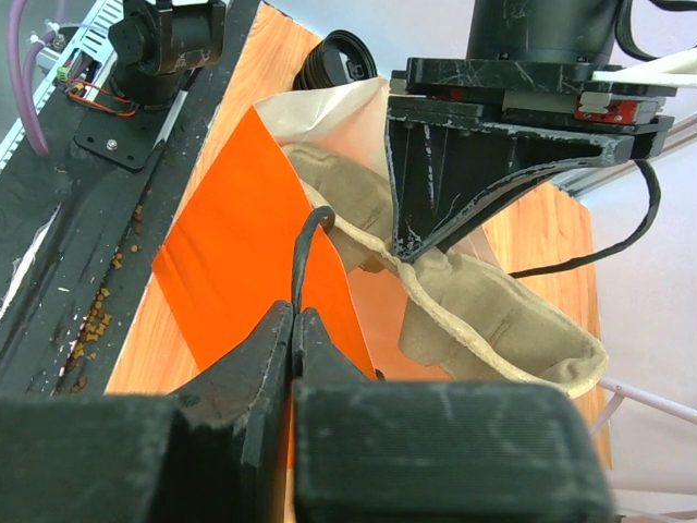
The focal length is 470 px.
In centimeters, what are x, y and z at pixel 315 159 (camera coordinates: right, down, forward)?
(-2.0, -6.0, 27.5)

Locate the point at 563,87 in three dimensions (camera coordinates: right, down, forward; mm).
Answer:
(75, -61, 168)

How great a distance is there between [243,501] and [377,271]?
0.677ft

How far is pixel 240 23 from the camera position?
2.024 ft

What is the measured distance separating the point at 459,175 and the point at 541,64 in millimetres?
57

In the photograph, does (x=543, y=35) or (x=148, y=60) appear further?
(x=148, y=60)

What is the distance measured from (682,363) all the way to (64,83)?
2.841ft

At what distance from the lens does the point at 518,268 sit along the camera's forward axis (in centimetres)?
75.7

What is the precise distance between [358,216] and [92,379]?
0.286m

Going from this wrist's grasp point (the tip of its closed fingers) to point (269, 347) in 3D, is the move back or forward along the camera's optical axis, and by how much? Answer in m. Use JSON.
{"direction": "back", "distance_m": 0.044}

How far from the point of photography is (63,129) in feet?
1.428

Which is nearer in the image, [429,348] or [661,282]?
[429,348]

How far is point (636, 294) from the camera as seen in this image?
0.792 meters

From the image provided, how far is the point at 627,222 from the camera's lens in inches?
33.75

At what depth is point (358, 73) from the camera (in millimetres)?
606

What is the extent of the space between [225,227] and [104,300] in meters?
0.208

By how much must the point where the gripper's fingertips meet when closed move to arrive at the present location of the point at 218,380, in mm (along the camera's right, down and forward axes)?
(-7, 5, -64)

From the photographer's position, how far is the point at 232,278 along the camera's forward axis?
30.9cm

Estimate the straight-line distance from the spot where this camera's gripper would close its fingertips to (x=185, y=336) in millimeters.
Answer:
312

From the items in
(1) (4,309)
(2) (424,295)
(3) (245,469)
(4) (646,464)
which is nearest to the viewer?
(3) (245,469)

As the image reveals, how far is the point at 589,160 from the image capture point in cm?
16.9

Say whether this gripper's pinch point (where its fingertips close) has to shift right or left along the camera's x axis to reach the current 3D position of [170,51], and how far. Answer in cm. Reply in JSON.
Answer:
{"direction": "left", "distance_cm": 13.6}

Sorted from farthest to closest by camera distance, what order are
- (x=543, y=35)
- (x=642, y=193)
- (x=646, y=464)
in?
(x=642, y=193) → (x=646, y=464) → (x=543, y=35)

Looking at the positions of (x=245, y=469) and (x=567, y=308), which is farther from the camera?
(x=567, y=308)

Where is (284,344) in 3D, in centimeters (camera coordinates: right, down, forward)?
(-1.5, 1.9, 10.8)

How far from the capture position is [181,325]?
0.419 metres

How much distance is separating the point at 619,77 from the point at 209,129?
46.4 centimetres
